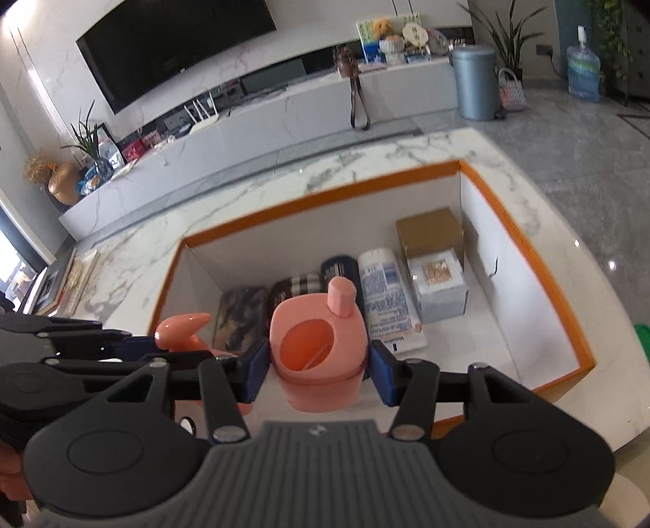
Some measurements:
- distance the point at x=213, y=250 and the point at x=292, y=219
(A) 34.0 centimeters
(B) 9.8 centimeters
(C) 5.3 centimeters
(D) 18.2 centimeters
- (B)
- distance from camera to the point at x=424, y=254?
(A) 17.9 centimeters
(B) 26.9 centimeters
(C) 40.5 centimeters
(D) 11.9 centimeters
- (B)
- what is distance between the point at x=168, y=119 and the point at x=184, y=393
(A) 350.7 centimeters
(B) 220.1 centimeters
- (B)
- how far away is the point at x=292, y=219 from the camera in this shot
(A) 61.6 centimeters
(B) 29.5 centimeters
- (B)
- Measure the straight-line distance from the point at x=210, y=285 to the point at x=300, y=307.
(A) 34.0 centimeters
(B) 48.8 centimeters
(C) 16.5 centimeters
(D) 23.7 centimeters
- (D)
- the point at x=210, y=285 vs the point at x=184, y=393, which is further away
(A) the point at x=184, y=393
(B) the point at x=210, y=285
- (B)
- Less than 100 centimeters between the lens and the point at x=168, y=119?
(A) No
(B) Yes
- (A)
- How far does the point at x=213, y=250 lie from the point of view of this shot?
(A) 31.7 centimeters
(B) 11.7 centimeters
(C) 52.2 centimeters
(D) 19.3 centimeters
- (A)
